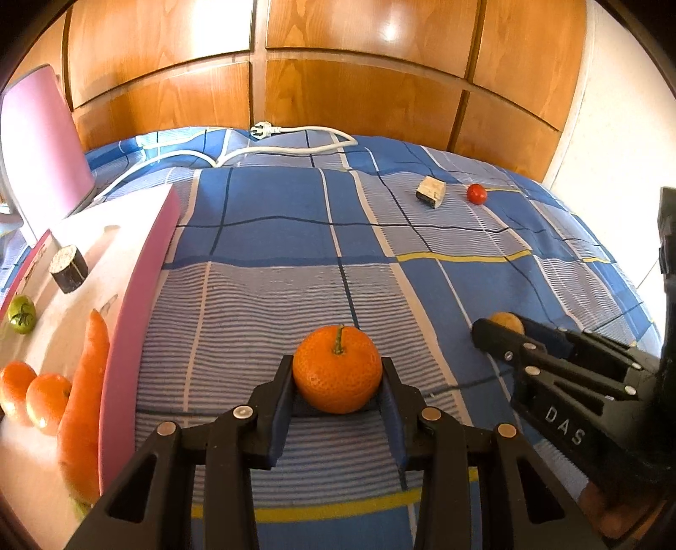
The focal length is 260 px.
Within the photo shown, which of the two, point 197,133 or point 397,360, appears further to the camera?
point 197,133

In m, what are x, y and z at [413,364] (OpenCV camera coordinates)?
(0.042, 0.038, 0.132)

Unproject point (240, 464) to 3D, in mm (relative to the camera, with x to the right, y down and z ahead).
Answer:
(-25, 45, 55)

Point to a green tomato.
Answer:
(22,312)

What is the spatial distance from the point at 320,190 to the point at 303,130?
18.3 centimetres

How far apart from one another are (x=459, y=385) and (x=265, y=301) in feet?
0.401

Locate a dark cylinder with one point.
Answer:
(68, 269)

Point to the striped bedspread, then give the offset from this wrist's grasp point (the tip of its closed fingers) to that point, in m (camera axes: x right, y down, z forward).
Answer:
[275, 237], offset (-0.046, -0.079, 0.062)

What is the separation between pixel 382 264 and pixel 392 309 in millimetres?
42

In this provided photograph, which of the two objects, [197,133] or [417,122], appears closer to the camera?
[197,133]

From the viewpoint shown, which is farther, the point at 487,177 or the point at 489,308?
the point at 487,177

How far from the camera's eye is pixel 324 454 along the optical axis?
9.6 centimetres

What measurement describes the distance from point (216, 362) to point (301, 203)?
0.522 ft

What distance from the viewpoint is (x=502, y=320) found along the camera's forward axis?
0.136 m

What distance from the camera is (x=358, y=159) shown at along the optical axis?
0.985 ft

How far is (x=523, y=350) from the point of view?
0.099 m

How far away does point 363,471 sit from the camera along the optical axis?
0.303 feet

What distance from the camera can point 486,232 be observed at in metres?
0.242

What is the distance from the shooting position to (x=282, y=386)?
93 millimetres

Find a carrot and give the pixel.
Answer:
(85, 406)

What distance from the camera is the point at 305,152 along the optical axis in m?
0.245
